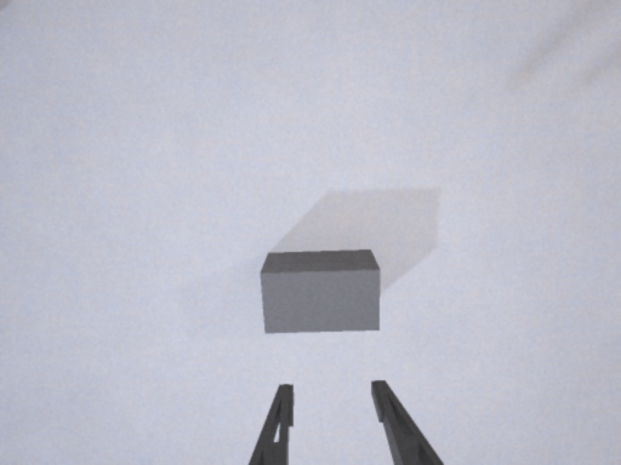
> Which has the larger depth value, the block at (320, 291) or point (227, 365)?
Point (227, 365).
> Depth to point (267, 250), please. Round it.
9 inches.
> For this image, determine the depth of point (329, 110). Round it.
8 inches.
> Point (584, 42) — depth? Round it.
8 inches.
